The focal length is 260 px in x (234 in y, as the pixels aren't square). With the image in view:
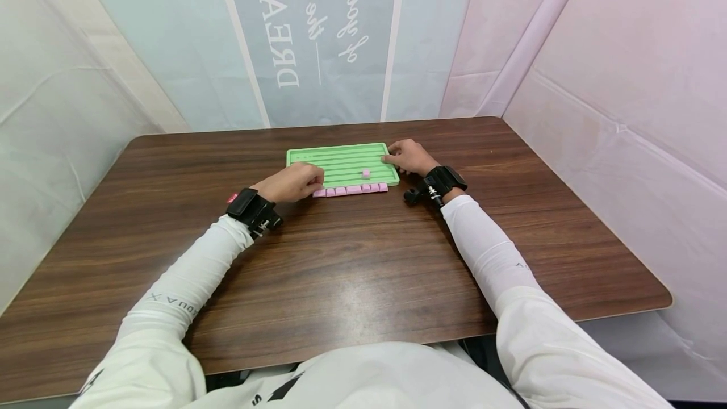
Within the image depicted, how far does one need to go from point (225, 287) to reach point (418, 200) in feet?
1.236

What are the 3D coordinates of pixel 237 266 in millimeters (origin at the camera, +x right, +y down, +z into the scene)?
(-199, 112, 428)

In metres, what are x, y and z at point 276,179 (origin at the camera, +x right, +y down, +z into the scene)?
(-0.137, -0.045, 0.431)

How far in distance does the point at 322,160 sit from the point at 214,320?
390mm

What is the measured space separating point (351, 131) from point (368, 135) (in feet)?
0.164

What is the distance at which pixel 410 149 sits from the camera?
0.547m

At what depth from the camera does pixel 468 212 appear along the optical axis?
1.413 feet

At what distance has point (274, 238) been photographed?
0.463 meters

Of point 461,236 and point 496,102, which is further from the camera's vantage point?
point 496,102

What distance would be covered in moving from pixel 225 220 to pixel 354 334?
10.05 inches

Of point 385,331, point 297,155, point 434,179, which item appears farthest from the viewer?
point 297,155

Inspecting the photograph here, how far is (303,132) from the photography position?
699 mm

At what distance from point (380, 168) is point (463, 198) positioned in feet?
0.653

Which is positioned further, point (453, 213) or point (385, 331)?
point (453, 213)

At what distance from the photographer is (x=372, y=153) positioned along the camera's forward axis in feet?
2.002

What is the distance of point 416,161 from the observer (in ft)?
1.723

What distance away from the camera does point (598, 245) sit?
463mm

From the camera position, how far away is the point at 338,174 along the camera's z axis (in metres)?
0.565

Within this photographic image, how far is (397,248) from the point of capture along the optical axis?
45.8cm

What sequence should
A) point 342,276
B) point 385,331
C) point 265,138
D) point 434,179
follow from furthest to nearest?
point 265,138
point 434,179
point 342,276
point 385,331

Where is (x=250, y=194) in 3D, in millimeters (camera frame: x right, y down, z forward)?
(-163, -17, 392)

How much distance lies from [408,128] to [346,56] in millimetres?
257

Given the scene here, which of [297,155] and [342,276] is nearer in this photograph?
[342,276]
